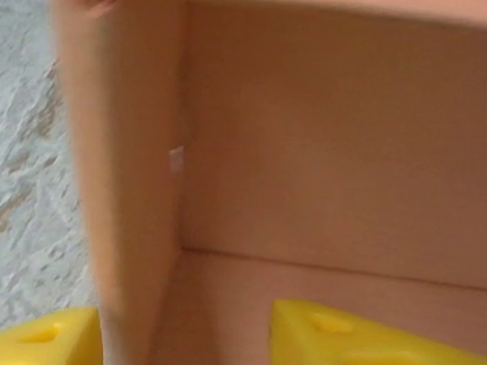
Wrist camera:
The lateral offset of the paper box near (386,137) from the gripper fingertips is 4 cm to the right.
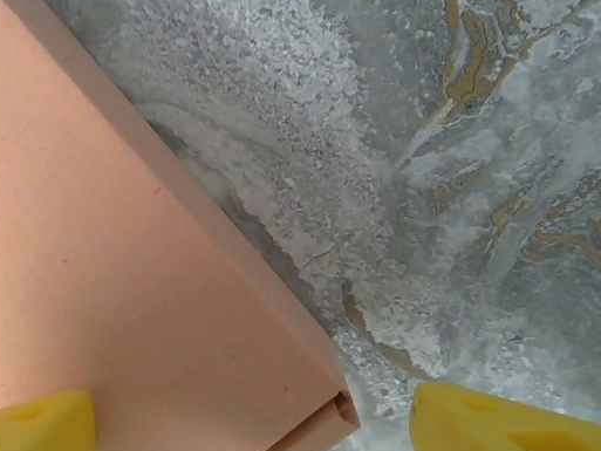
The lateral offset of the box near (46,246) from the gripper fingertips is 4 cm to the left.
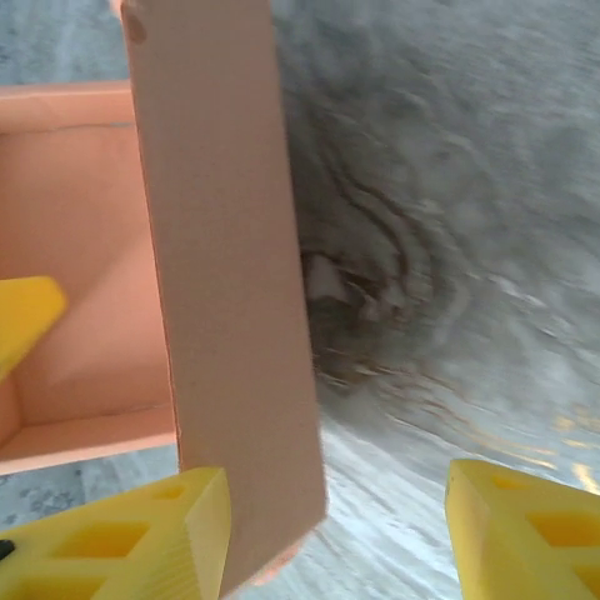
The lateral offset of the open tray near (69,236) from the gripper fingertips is 12 cm to the left.
